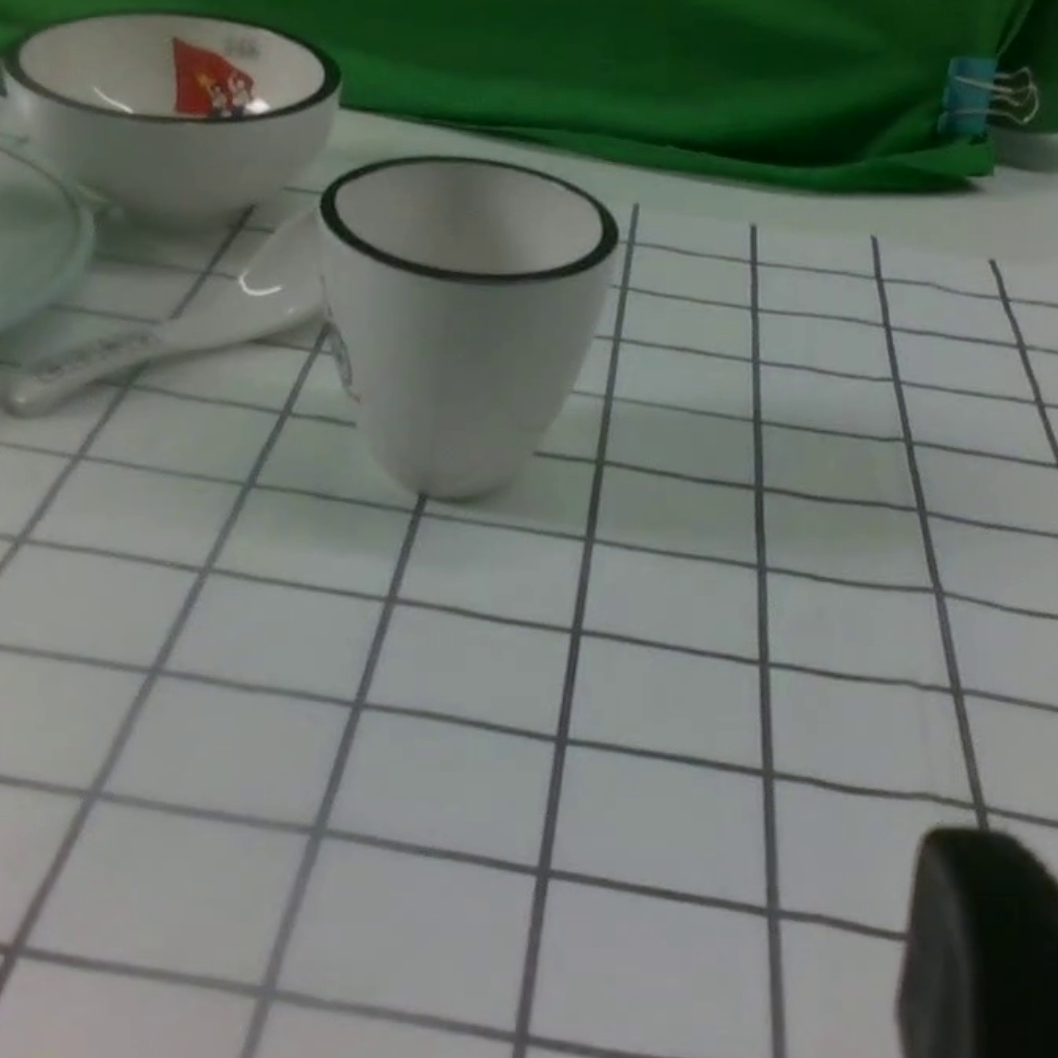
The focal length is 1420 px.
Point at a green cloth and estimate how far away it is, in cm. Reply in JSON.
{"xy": [756, 74], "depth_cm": 61.5}
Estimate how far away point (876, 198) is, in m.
0.62
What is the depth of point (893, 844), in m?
0.32
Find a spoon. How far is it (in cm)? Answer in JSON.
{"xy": [253, 310], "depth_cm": 46.1}
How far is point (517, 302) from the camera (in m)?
0.35
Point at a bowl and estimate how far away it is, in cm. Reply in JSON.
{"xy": [211, 87], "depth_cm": 54.8}
